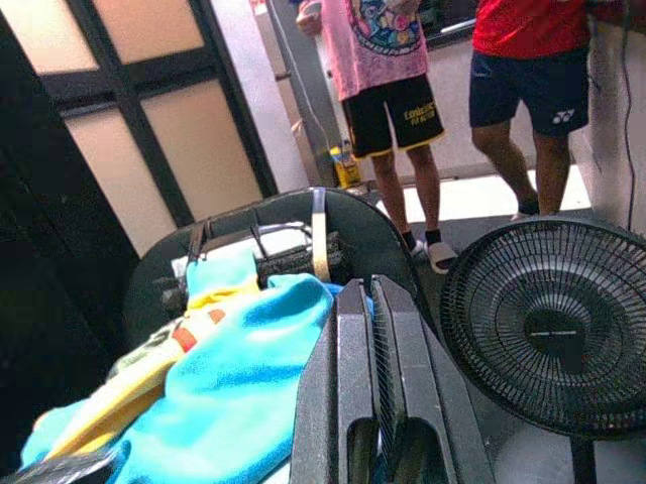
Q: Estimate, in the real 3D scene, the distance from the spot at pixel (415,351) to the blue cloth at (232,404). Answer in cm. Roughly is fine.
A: 17
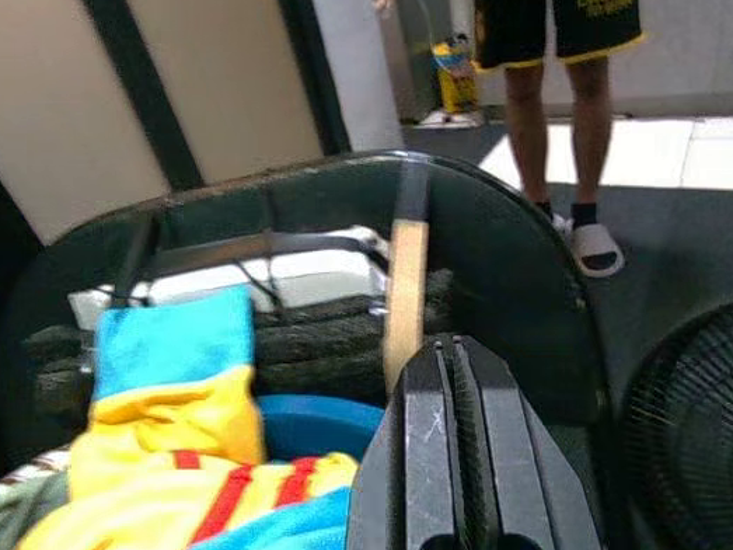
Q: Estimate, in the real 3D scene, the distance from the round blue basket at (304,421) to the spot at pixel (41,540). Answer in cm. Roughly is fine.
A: 11
